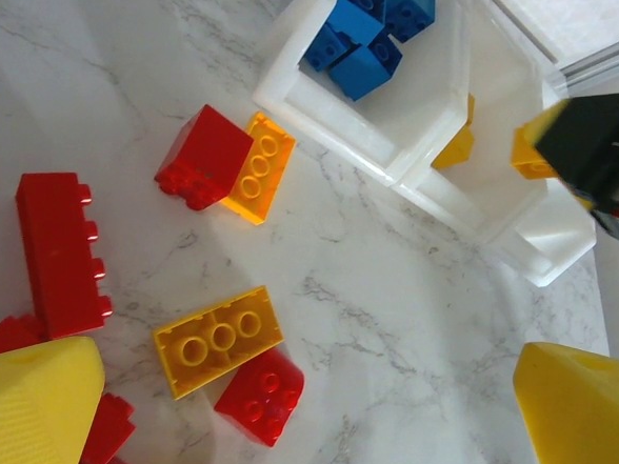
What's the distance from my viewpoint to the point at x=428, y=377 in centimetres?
32.6

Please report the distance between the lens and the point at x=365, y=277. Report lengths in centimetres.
30.3

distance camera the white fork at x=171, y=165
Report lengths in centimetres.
No white fork in this image.

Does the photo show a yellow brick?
Yes.

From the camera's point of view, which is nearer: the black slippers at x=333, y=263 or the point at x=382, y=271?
Not found.

